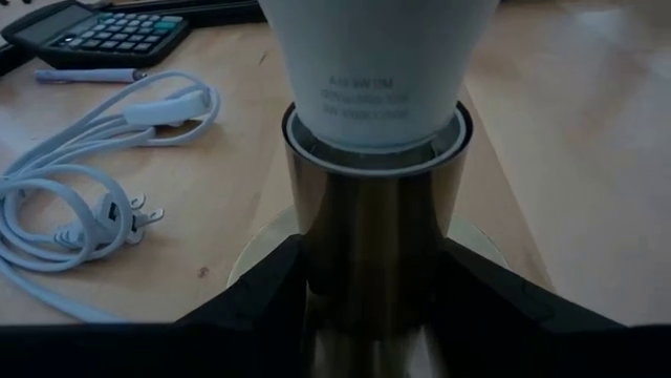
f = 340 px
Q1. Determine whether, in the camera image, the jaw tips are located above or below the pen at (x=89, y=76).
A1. below

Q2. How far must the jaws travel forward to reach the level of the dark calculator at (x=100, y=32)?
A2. 28.4 cm

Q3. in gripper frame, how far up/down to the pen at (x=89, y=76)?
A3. 5.0 cm up

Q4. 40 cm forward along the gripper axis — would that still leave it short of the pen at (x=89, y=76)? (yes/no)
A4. no

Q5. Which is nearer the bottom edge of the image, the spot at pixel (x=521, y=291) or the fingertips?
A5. the spot at pixel (x=521, y=291)

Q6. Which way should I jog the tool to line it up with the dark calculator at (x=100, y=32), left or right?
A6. left

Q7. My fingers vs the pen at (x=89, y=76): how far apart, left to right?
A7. 24.0 cm to the left

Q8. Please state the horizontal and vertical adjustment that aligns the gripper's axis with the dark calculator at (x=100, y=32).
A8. 25.6 cm to the left; 9.2 cm up

